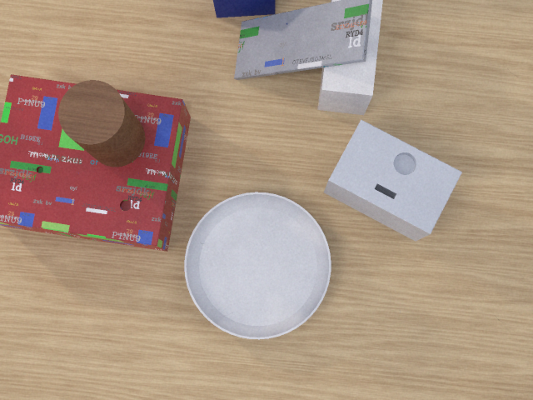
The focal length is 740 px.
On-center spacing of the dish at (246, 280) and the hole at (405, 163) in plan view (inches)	4.5
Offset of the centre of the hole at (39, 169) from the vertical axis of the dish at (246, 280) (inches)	6.1
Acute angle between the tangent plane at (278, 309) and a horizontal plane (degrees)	0
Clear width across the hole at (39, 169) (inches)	0.2
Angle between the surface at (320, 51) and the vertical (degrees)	50
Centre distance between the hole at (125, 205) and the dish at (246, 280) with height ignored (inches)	3.7
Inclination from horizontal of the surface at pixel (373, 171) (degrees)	0
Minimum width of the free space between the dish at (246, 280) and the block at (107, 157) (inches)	0.6
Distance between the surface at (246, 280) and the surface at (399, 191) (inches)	4.9
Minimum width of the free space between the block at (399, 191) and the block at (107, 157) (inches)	4.1
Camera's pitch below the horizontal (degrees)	82
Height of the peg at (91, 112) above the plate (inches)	2.7
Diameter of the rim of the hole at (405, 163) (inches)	0.6
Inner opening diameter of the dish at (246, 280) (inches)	3.8
